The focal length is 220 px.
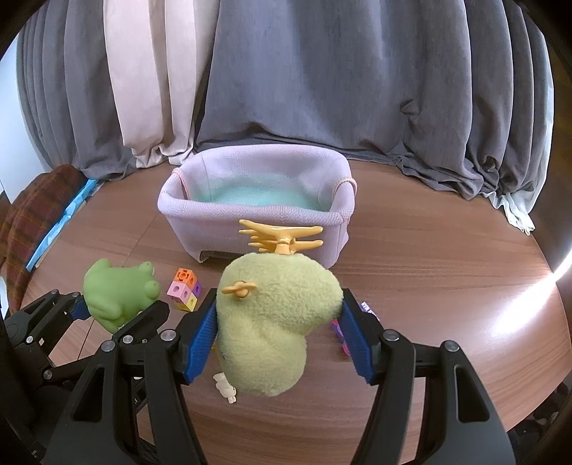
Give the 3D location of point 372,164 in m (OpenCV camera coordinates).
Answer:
(0.232, -0.171, 0.499)

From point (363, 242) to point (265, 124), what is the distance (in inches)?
13.61

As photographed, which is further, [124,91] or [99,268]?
[124,91]

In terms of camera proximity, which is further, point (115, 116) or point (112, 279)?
point (115, 116)

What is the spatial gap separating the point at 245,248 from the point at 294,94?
1.269 ft

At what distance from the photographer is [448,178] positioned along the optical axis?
1.268ft

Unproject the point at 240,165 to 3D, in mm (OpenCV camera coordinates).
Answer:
(-60, -103, 323)

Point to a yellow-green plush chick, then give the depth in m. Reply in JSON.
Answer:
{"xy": [271, 322], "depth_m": 0.090}

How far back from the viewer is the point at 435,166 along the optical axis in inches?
15.61

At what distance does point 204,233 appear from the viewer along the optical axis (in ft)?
0.82

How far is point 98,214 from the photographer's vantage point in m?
0.43

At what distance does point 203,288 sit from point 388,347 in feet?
0.84

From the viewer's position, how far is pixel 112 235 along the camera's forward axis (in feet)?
1.20

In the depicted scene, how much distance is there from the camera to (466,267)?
262 millimetres

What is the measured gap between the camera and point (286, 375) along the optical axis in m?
0.09

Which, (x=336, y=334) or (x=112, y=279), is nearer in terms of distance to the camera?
(x=112, y=279)

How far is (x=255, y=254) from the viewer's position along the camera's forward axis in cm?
10.6
